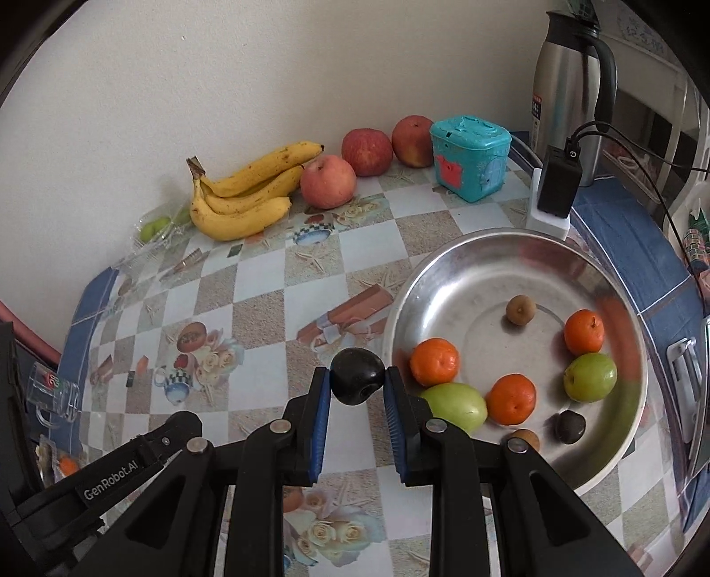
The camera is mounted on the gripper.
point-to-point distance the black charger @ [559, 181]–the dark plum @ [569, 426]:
213 mm
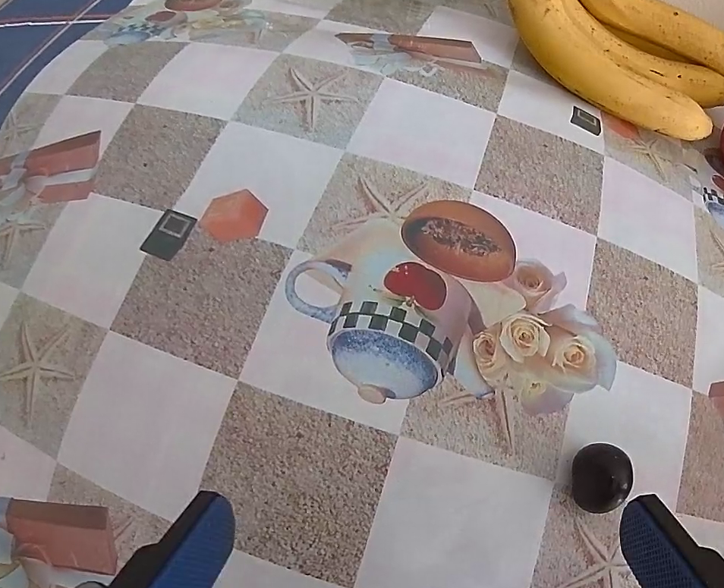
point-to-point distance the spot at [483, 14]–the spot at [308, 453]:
330 mm
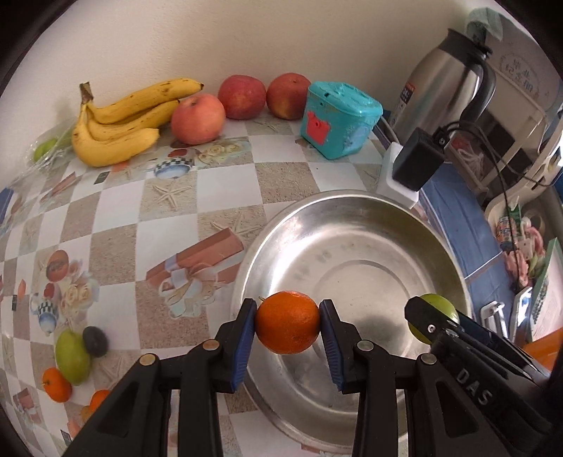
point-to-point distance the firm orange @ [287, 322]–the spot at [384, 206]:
163 mm
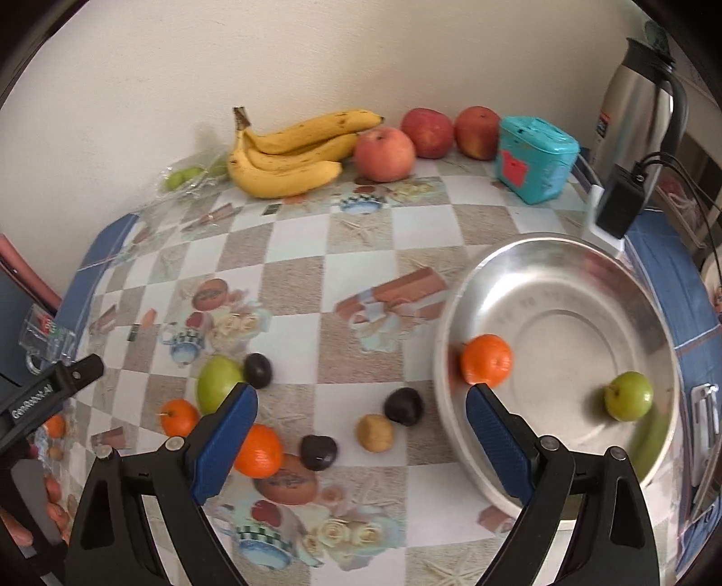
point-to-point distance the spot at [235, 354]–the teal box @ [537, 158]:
349 mm
